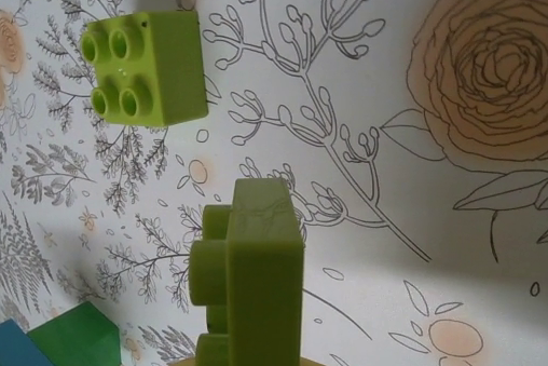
Verify: width of the square lime-green brick at pixel <146, 68> > 19 millimetres?
[1] No
[2] Yes
[2]
Which is further off, the square lime-green brick at pixel <146, 68> or the lime-green plate at pixel <264, 314>?
[1] the lime-green plate
[2] the square lime-green brick
[2]
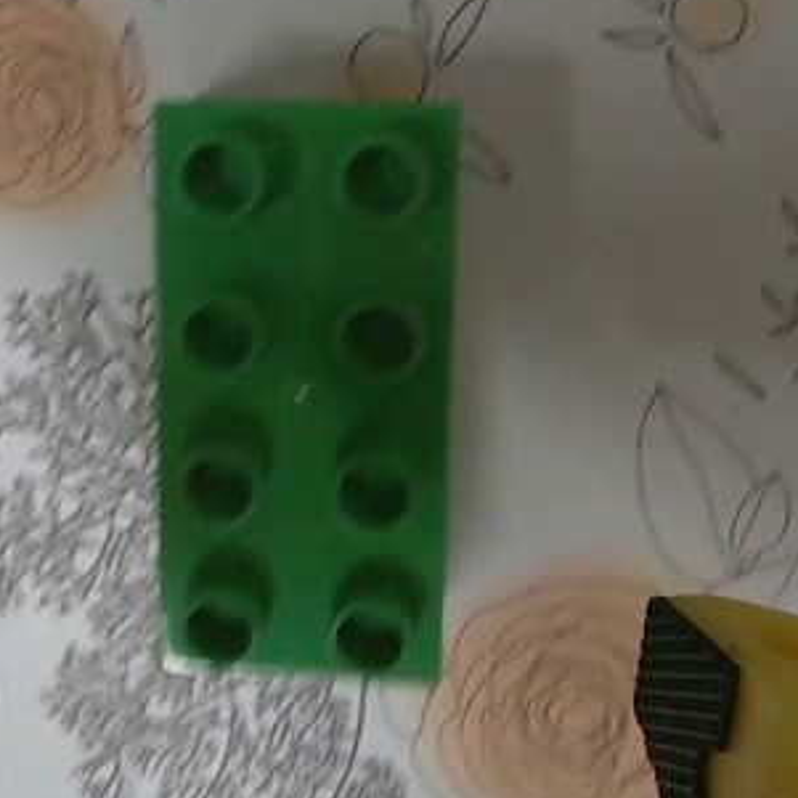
Verify: width of the dark green lego brick at pixel <308, 385> > 20 millimetres?
[1] Yes
[2] No
[1]
